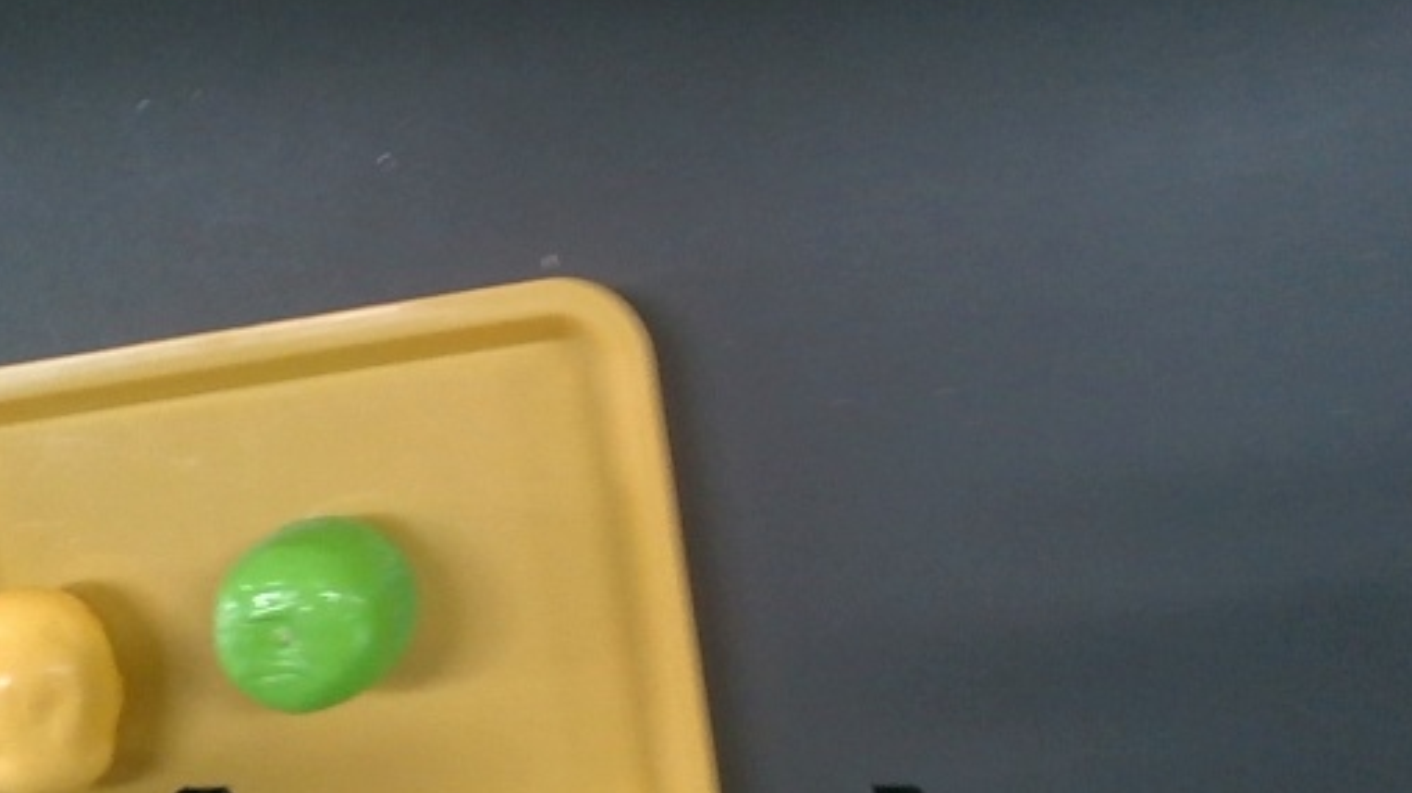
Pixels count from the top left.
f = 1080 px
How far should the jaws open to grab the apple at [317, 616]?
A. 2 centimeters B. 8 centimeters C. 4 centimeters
B
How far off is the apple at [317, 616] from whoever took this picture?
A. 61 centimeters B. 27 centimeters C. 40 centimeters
C
